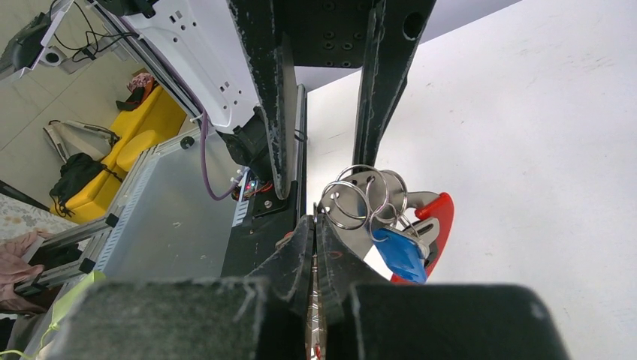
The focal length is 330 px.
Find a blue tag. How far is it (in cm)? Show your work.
Position in the image: (399, 251)
Edges: (389, 268), (412, 242)
Size in pixels = √((412 − 389)² + (268 − 242)²) = 35 px
Actual size ≈ 1.7 cm
Depth = focal length × actual size ÷ size in pixels = 330 × 1.7 ÷ 35 = 16.0 cm
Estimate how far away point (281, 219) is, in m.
0.540
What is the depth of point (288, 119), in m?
0.154
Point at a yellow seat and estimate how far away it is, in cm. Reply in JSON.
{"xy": [158, 116], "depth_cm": 277.6}
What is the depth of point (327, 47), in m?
0.168
